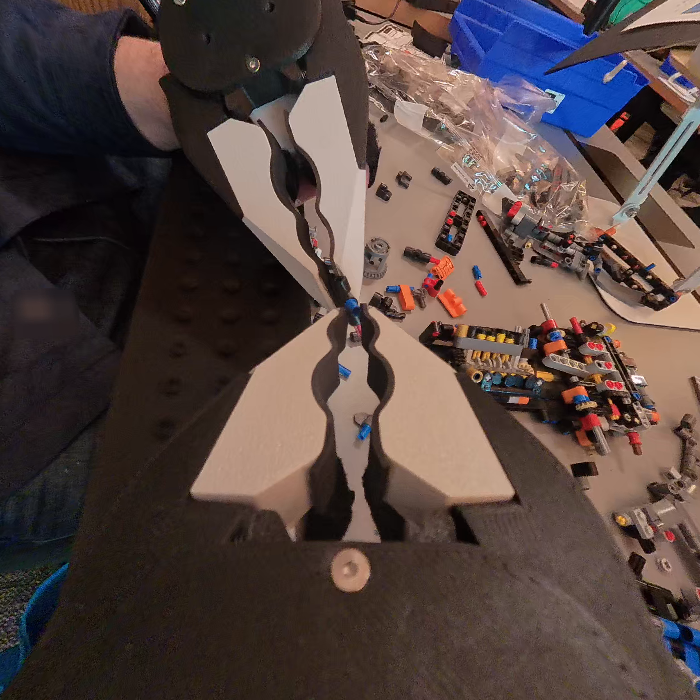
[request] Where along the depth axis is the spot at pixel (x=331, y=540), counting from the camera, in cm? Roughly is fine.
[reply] roughly 17 centimetres
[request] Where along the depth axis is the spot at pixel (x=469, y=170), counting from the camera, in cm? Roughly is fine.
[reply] roughly 35 centimetres
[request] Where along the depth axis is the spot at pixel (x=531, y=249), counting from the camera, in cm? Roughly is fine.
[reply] roughly 36 centimetres
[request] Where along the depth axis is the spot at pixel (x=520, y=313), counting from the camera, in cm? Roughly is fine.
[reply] roughly 30 centimetres
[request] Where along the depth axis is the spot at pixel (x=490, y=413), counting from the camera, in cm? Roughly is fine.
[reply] roughly 8 centimetres
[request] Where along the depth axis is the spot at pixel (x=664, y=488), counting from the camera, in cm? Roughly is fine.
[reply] roughly 23 centimetres
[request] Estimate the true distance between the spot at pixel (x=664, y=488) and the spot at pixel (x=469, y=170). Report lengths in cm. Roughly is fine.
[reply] roughly 33 centimetres
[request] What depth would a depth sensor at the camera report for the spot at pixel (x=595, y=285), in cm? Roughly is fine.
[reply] roughly 36 centimetres
